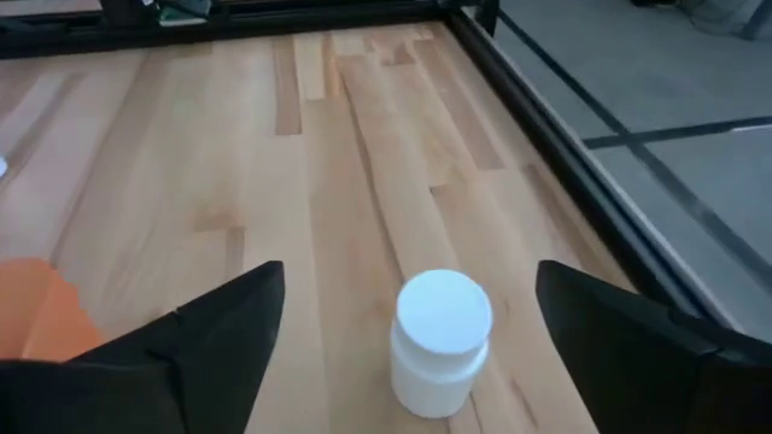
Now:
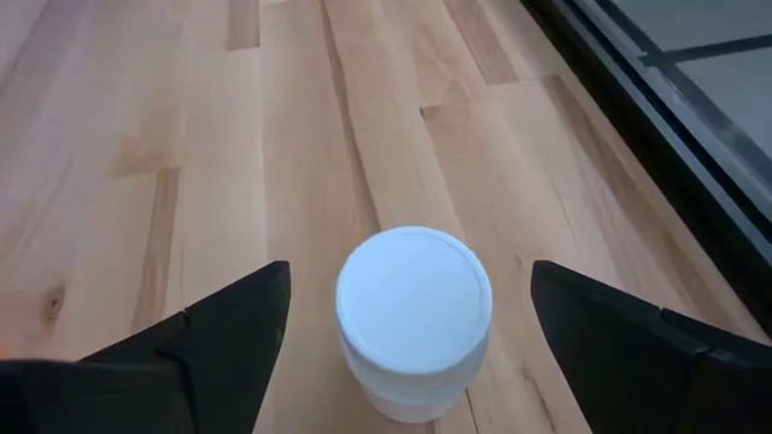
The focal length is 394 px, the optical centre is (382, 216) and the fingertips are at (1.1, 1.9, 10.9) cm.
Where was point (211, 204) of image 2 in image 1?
[271, 255]
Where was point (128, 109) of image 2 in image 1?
[200, 178]
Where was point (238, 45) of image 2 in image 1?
[285, 131]
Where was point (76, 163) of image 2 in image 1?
[161, 220]
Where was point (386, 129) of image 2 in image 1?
[404, 202]
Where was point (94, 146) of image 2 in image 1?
[174, 207]
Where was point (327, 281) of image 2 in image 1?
[363, 315]
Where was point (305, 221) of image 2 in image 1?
[345, 270]
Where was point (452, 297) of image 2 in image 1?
[468, 311]
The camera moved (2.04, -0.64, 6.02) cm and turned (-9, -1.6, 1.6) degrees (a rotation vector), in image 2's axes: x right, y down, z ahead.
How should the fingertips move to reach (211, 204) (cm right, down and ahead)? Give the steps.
Same point in image 1: (271, 255)
Lens distortion: small
Without the rotation = (271, 255) rotated by (9, 1.6, -1.6) degrees = (283, 196)
Parallax in x = 283 - 211 = 72 px
Pixels from centre = 283 - 382 = -99 px
Depth = (focal length × move right - pixels from centre × move ahead) / parallax = (394 × 2.04 - (-99) × 6.02) / 72 = (803.76 - (-595.98)) / 72 = 1399.74 / 72 = 19.4 cm
Right of the camera = (x - centre x) × depth / focal length = (211 - 382) × 19.4 / 394 = -8.4 cm
Down from the camera = (y - centre y) × depth / focal length = (204 - 216) × 19.4 / 394 = -0.6 cm
From the fingertips = (right, down, depth) - fingertips = (-8.4, -0.6, 19.4) - (1.1, 1.9, 10.9) = (-9.5, -2.5, 8.5) cm
Would the fingertips close on that exact spot? no
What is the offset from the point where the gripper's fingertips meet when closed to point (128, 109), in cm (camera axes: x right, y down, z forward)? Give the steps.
Same point in image 1: (200, 178)
Lens distortion: small
Without the rotation = (200, 178) rotated by (9, 1.6, -1.6) degrees = (207, 120)
Parallax in x = 207 - 128 = 79 px
Pixels from centre = 207 - 382 = -175 px
Depth = (focal length × move right - pixels from centre × move ahead) / parallax = (394 × 2.04 - (-175) × 6.02) / 79 = (803.76 - (-1053.5)) / 79 = 1857.26 / 79 = 23.5 cm
Right of the camera ≈ -15.4 cm
Down from the camera ≈ -6.4 cm
From the fingertips = (right, down, depth) - fingertips = (-15.4, -6.4, 23.5) - (1.1, 1.9, 10.9) = (-16.5, -8.3, 12.6) cm
Would the fingertips close on that exact spot? no
